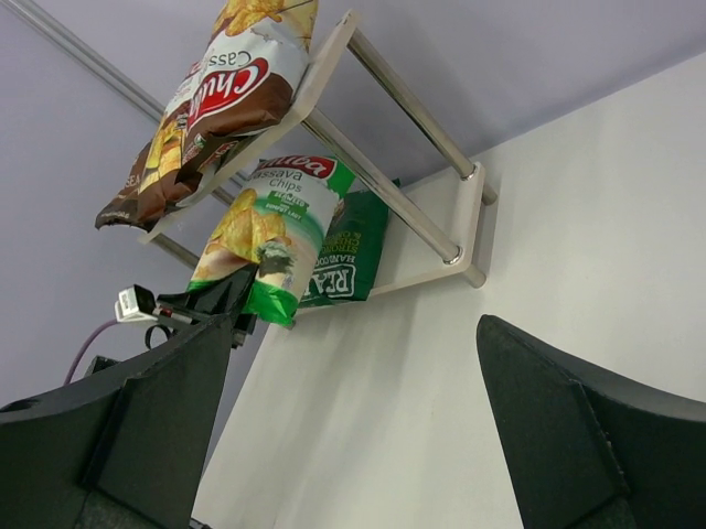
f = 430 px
As far as I can tell, the spot at pixel x=674, y=487 is six centimetres from the camera.
Between the spot at pixel x=553, y=403 and the spot at pixel x=81, y=436, the one that comes first in depth is the spot at pixel x=81, y=436.
As far as I can tell, the spot at pixel x=147, y=55 is eighty-two centimetres from the camera.
Of the spot at pixel x=436, y=28 and the spot at pixel x=235, y=397, the camera is farther from the spot at pixel x=235, y=397.
In the real scene, the spot at pixel x=553, y=403 and the spot at pixel x=81, y=436 are separated by nine centimetres, point to point.
The z-distance from the camera to the spot at pixel x=621, y=149 is fifty-six centimetres.
The 3D distance between the spot at pixel x=436, y=28 and the spot at pixel x=147, y=55 comes to fifty-six centimetres.
The actual distance between the spot at pixel x=674, y=487 and the spot at pixel x=621, y=149 is close to sixty-one centimetres.
